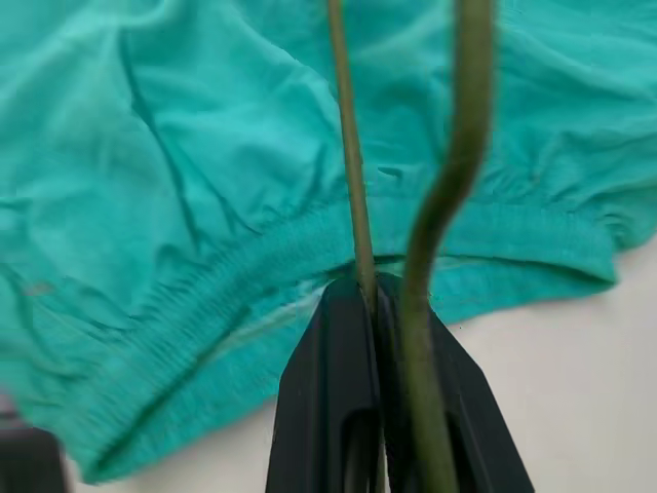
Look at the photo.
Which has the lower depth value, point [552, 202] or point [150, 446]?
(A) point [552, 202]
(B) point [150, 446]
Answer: B
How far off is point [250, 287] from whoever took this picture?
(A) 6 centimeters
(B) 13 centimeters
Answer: B
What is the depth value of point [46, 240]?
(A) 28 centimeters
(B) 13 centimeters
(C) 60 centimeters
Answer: B
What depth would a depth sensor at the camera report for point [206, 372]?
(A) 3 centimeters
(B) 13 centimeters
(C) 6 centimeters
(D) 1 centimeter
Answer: B
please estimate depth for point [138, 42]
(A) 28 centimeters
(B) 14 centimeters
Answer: B
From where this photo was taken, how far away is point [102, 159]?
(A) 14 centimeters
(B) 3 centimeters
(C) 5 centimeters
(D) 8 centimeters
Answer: A
